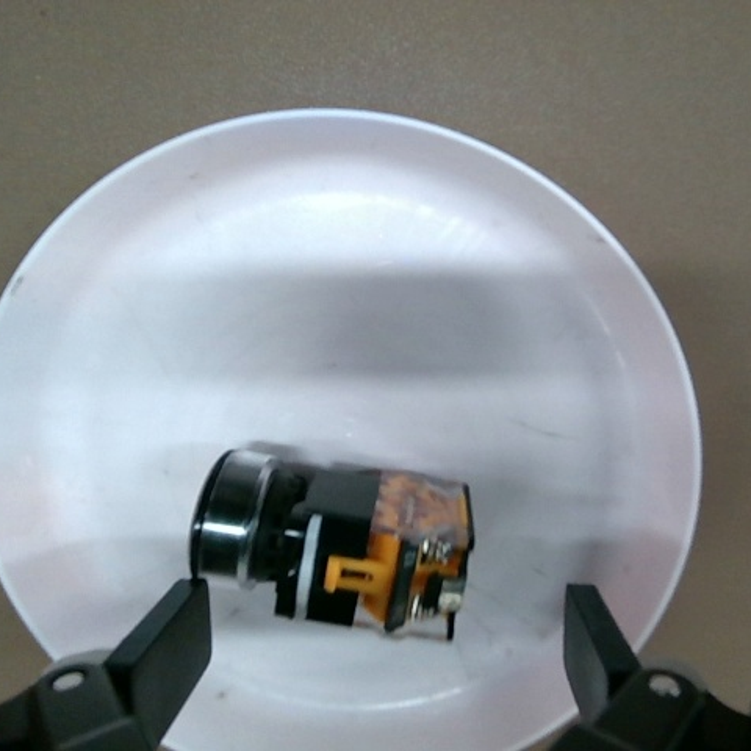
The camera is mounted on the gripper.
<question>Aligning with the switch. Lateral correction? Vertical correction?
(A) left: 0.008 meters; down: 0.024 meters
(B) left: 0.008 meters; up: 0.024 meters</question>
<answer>B</answer>
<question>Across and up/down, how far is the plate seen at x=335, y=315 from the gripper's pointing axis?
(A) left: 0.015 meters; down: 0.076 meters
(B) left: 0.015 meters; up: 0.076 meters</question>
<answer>B</answer>
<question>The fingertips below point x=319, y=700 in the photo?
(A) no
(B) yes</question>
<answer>A</answer>
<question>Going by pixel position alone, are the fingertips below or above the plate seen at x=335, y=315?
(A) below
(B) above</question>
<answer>A</answer>
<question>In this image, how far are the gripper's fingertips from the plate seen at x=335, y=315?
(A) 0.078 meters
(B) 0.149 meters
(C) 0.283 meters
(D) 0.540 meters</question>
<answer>A</answer>
